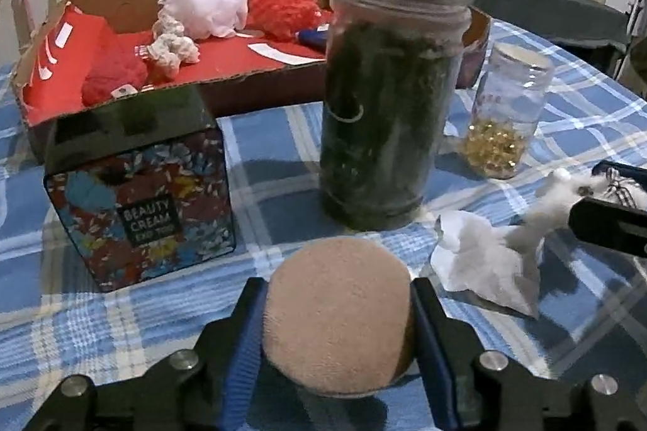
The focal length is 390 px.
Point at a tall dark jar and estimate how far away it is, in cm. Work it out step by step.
Pixel: (388, 106)
Opposite edges: (324, 79), (451, 99)
Span in pixels = sqrt((451 - 324)**2 + (99 - 79)**2) = 129 px
True span ~ 5.3 cm
Depth = focal length * true span / span in pixels = 390 * 5.3 / 129 = 16.0 cm
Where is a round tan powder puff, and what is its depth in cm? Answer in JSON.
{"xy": [340, 323], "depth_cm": 10.4}
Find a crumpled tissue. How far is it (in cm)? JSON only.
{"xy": [485, 263], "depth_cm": 16.7}
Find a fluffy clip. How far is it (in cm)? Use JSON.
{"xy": [557, 194], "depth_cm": 15.9}
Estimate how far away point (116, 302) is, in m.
0.135
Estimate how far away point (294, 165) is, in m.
0.220
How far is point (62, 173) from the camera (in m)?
0.104
